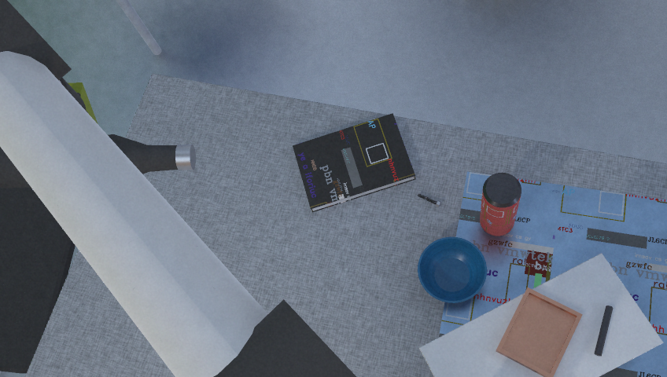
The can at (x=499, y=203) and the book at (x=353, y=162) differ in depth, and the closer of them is the can.
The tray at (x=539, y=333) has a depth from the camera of 95.0 cm.
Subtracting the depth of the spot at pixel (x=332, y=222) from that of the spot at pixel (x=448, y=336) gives -17.5 cm.
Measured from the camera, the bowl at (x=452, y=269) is 107.8 cm away.
